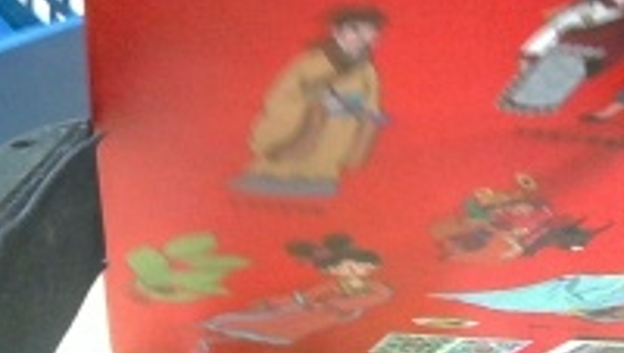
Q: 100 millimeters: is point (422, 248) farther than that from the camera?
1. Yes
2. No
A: 1
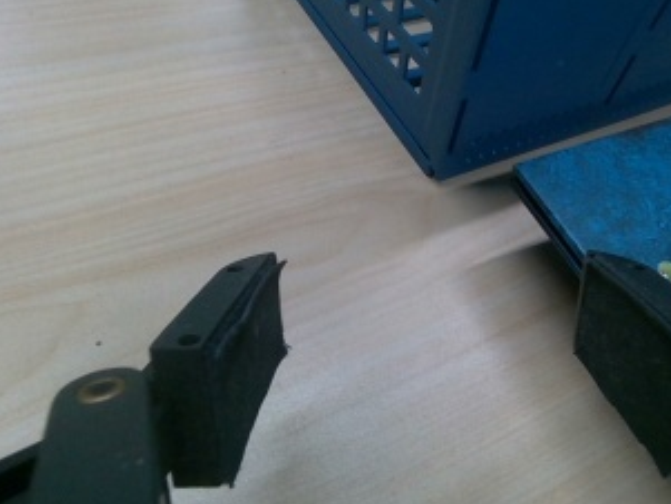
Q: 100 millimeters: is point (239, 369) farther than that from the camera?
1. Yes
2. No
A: 2
